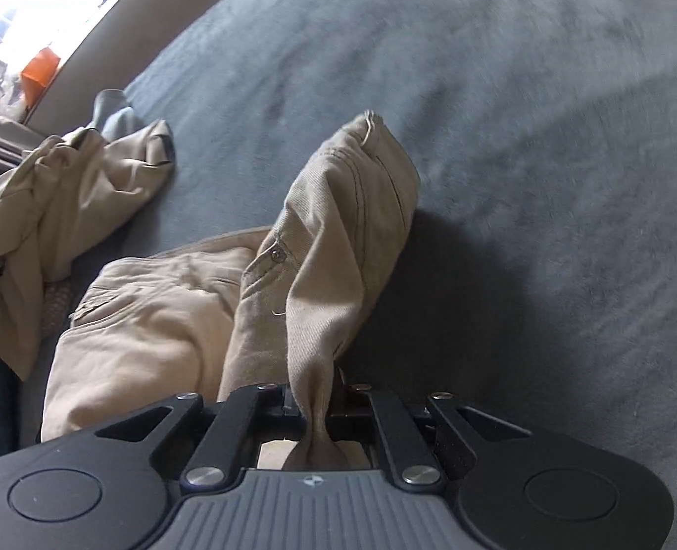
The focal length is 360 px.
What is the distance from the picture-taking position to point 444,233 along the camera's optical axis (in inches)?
9.88

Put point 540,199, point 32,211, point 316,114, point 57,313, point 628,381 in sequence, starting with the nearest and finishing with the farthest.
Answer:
point 628,381 < point 540,199 < point 316,114 < point 32,211 < point 57,313

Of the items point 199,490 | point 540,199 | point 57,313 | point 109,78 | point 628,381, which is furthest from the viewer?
point 109,78

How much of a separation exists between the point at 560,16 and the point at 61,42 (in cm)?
207.5

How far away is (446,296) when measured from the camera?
0.783 ft

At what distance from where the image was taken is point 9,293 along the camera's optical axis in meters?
0.444

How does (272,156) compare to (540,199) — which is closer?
(540,199)

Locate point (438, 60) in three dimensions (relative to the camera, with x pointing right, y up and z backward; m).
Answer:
(0.092, 0.194, -0.295)

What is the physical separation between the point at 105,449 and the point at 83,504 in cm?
1.6

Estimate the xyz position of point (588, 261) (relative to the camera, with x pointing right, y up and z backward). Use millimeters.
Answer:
(155, 10, -198)

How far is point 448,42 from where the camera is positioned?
295 millimetres

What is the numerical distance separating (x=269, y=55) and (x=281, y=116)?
0.131m

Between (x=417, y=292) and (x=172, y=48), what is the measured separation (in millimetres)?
742

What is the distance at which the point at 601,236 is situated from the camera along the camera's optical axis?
197 millimetres

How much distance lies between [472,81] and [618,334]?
221mm

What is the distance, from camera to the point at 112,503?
4.6cm

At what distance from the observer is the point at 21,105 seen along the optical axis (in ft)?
3.821

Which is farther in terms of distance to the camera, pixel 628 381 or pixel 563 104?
pixel 563 104

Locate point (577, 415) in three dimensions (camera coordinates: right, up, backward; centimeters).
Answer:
(14.0, -7.9, -17.7)

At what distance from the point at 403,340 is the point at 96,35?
1.542 m

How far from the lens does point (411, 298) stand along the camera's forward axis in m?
0.250

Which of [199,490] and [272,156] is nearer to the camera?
[199,490]

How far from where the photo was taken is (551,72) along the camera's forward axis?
0.240 metres
